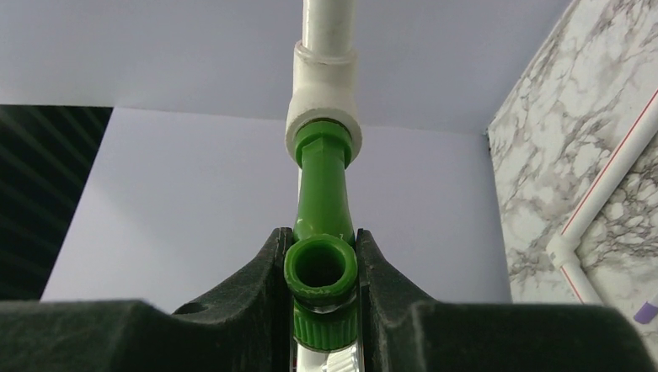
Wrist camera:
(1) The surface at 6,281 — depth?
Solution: ~221.3 cm
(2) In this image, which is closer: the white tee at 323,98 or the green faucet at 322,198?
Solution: The green faucet
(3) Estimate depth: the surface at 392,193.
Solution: ~83.9 cm
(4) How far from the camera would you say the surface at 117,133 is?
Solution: ~88.9 cm
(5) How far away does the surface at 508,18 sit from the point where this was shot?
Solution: ~62.9 cm
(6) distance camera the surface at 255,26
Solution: ~67.9 cm
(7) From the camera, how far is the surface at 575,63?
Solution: ~56.0 cm
